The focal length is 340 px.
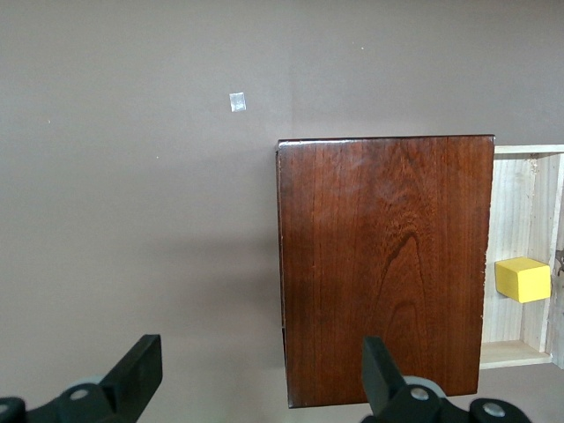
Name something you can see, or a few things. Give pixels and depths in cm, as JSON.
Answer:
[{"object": "box", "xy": [383, 264], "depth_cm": 41.8}]

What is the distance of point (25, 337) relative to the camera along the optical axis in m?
0.620

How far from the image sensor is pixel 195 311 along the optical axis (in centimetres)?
63.1

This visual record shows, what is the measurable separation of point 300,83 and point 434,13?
25.5cm

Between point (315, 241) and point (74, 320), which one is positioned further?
point (74, 320)

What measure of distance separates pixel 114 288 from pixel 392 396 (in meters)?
0.616

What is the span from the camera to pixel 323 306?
1.386 feet

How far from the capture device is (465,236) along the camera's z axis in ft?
1.374

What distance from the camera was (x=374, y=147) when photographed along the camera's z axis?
0.394 meters

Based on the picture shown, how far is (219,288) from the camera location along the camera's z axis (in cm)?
62.7

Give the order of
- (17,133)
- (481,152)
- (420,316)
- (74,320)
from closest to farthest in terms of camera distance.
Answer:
(481,152) → (420,316) → (17,133) → (74,320)

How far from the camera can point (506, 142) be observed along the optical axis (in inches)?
24.23

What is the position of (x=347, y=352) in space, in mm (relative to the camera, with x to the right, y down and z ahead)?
(80, 176, 435)

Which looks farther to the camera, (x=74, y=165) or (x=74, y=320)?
(x=74, y=320)

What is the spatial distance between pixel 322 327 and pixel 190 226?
0.303 metres

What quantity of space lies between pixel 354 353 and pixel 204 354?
1.087 feet

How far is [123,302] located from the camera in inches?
24.43

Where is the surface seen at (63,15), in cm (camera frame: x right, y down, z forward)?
(-35.3, -31.8, 53.9)
